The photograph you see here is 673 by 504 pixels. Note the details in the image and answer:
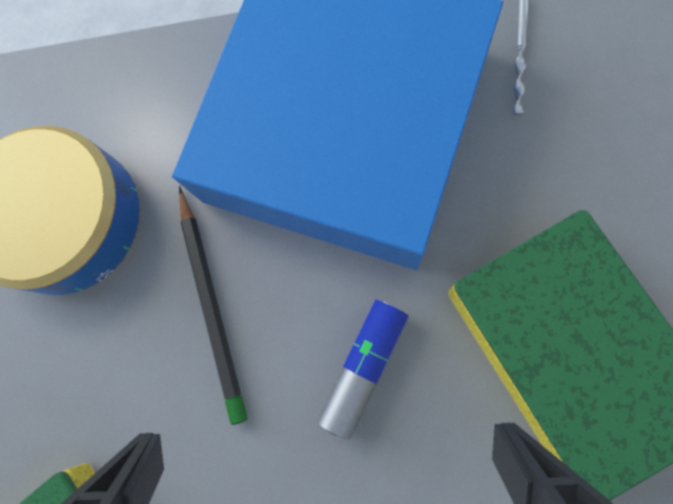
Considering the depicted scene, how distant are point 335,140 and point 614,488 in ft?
0.618

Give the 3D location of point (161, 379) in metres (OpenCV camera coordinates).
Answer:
(-0.090, 0.066, 0.265)

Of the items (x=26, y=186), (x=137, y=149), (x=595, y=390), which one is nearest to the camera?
(x=595, y=390)

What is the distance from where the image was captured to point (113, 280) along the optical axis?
0.278m

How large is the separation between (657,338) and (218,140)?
0.699ft

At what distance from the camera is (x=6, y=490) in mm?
262

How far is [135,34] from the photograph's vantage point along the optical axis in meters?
0.307

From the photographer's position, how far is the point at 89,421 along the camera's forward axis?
0.264 m

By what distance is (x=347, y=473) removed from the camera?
24.8cm

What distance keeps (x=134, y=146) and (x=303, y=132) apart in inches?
4.50

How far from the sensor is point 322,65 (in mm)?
243

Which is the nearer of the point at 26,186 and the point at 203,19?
the point at 26,186

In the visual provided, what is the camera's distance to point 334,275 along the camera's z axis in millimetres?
267

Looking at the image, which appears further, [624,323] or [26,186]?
[26,186]

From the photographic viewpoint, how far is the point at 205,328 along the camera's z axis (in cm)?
26.8

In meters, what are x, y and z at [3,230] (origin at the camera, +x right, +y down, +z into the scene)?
(-0.163, -0.011, 0.251)

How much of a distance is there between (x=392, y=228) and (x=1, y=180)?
0.196m
